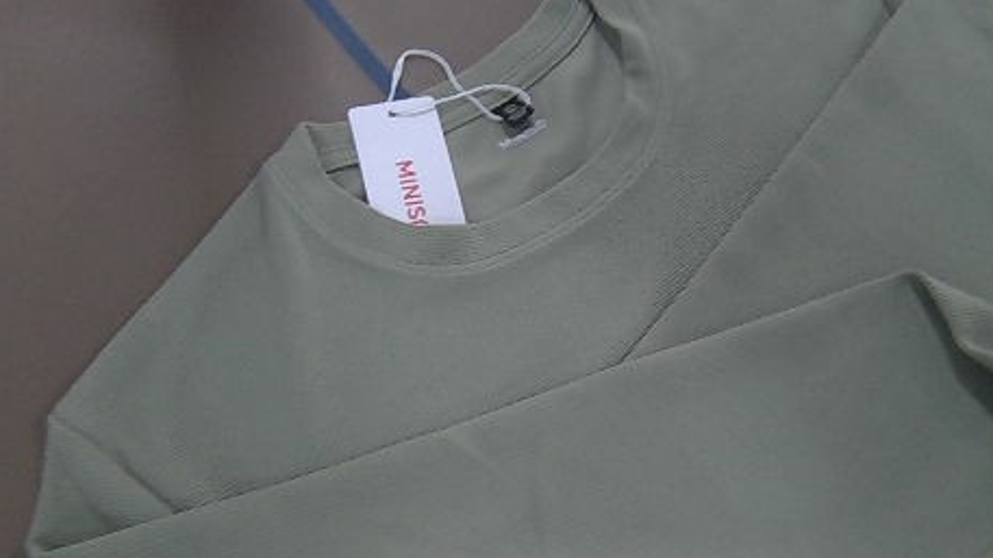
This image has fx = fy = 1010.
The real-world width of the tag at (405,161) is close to 40mm.
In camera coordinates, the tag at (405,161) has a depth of 459mm.
